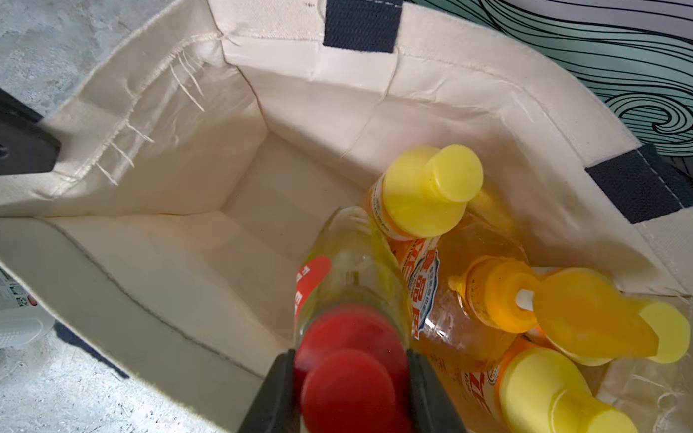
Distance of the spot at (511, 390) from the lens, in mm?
193 mm
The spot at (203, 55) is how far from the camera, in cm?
18.7 cm
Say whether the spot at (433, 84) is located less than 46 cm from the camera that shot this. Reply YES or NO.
YES
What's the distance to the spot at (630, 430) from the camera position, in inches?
6.5 in
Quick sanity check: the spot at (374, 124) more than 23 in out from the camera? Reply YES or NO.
NO
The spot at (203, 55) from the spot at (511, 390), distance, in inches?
9.7 in
